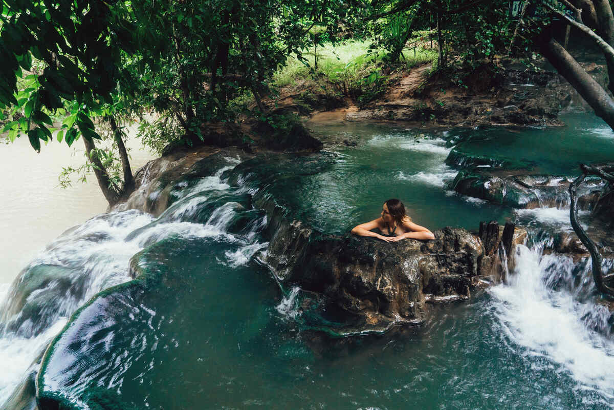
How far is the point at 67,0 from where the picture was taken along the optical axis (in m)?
1.56

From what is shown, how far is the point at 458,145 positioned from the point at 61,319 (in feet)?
28.2

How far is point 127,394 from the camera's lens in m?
3.27

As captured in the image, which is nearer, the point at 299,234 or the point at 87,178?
the point at 299,234

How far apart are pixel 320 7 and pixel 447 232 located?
3.39m

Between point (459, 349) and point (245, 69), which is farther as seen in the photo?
point (245, 69)

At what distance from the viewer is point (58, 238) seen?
7621mm

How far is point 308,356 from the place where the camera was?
3.73 metres

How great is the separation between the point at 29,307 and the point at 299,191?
418cm

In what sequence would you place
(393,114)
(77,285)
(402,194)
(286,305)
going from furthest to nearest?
(393,114), (402,194), (77,285), (286,305)

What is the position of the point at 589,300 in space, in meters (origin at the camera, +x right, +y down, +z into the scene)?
(3.18, 1.07, 4.32)

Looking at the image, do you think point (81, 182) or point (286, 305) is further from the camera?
point (81, 182)

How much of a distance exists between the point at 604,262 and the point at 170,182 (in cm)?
738

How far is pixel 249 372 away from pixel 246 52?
637cm

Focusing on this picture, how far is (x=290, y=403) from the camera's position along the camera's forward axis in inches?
129

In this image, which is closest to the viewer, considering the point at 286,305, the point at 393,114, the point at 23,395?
the point at 23,395

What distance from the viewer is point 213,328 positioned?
13.4 feet

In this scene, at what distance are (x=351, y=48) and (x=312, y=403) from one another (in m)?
16.9

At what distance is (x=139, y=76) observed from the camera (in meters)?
6.91

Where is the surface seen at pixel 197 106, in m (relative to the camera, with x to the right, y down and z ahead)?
(-2.36, -2.13, 8.28)

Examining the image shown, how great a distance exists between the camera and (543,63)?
14.6 m

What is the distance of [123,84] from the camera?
2.21 metres

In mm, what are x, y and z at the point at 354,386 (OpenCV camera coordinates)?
(427, 1619, 3424)
